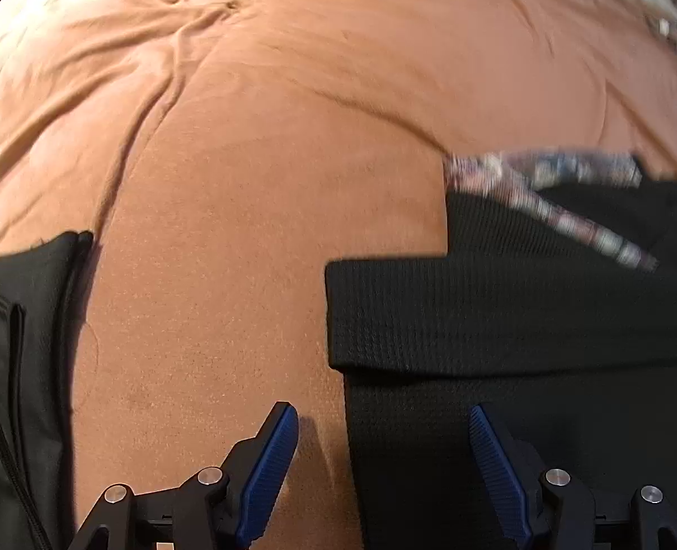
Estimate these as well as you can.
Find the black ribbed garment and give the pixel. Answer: (x=546, y=321)
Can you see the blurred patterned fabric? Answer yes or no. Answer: Yes
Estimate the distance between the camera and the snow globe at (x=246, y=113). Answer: Snow globe not visible
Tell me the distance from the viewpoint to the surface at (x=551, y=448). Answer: 0.106 m
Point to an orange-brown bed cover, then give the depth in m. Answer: (x=295, y=126), 0.198 m
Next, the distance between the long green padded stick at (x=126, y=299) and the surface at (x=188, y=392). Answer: No long green padded stick visible
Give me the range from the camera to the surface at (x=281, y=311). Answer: 0.149 m
